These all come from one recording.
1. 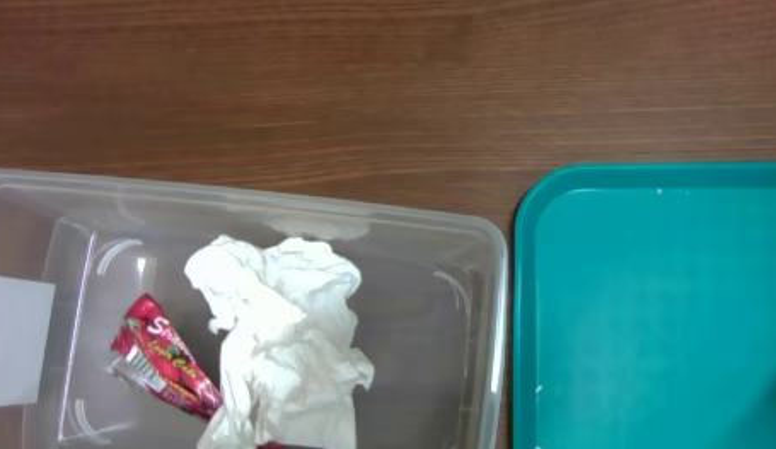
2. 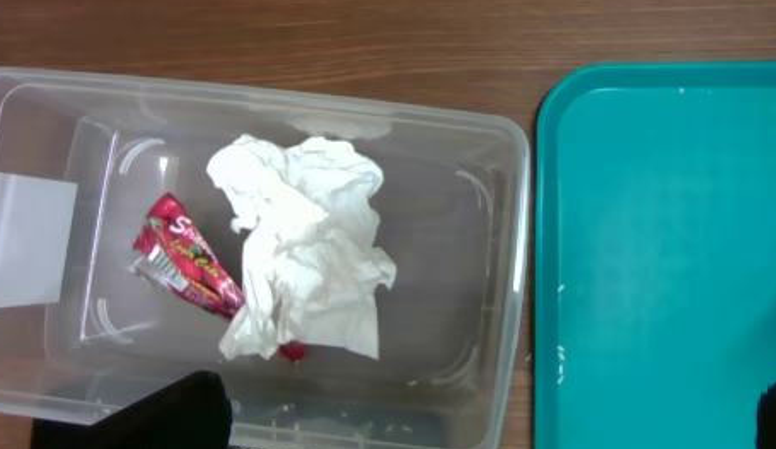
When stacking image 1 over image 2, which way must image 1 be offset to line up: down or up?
up
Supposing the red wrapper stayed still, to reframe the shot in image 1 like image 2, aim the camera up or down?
down
